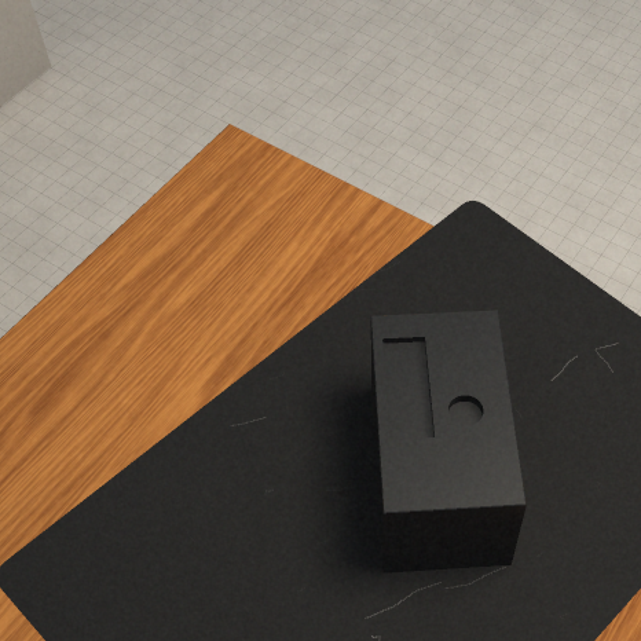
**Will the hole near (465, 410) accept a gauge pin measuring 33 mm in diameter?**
No

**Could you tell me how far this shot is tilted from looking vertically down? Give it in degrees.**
36

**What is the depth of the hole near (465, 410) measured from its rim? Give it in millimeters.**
6

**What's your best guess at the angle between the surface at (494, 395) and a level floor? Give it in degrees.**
0

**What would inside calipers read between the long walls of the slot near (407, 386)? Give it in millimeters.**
24

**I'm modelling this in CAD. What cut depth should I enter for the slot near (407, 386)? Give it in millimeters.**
5

